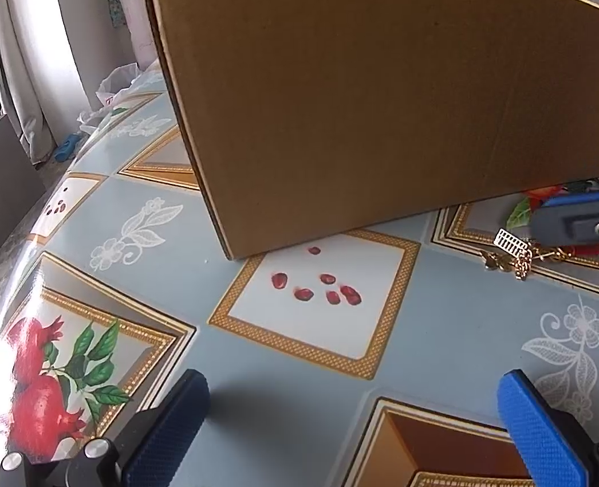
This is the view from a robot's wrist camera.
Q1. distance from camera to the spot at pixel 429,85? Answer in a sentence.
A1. I'd say 11.0 centimetres.

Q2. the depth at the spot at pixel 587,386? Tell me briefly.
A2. Approximately 9.1 centimetres.

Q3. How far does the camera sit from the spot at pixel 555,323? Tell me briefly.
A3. Around 11.2 centimetres.

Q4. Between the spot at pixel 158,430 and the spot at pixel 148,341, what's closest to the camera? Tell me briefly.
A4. Looks like the spot at pixel 158,430.

